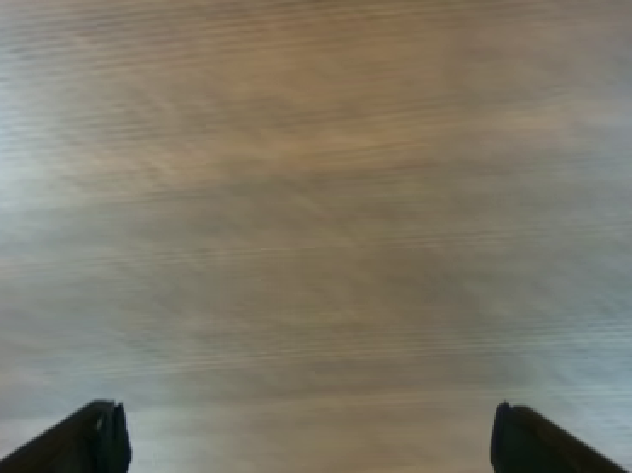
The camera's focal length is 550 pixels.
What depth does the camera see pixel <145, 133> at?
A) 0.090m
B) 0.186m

B)

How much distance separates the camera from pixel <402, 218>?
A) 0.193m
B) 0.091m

A)

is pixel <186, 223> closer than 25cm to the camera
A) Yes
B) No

A)

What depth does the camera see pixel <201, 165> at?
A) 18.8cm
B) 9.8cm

A)

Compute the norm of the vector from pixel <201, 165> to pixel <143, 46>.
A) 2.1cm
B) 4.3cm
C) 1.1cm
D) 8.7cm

B)

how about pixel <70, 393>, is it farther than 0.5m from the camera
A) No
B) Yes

A)

